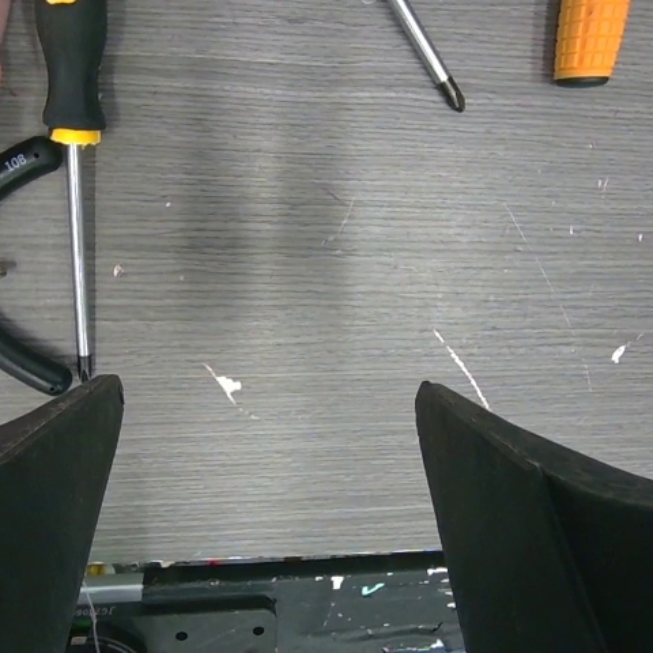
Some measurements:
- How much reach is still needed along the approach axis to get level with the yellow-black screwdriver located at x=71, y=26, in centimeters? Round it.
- 10 cm.
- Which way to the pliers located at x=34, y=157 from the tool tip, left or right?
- Left.
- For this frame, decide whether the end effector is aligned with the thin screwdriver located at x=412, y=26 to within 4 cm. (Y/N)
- N.
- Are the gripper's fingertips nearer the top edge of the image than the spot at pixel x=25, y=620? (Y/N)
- Y.
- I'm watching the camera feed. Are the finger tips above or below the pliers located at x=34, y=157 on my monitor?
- Below.
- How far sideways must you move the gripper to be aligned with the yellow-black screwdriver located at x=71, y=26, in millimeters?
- 62 mm to the left.
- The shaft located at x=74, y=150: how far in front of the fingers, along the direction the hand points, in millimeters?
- 86 mm.
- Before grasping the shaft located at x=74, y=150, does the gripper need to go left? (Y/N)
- Y.
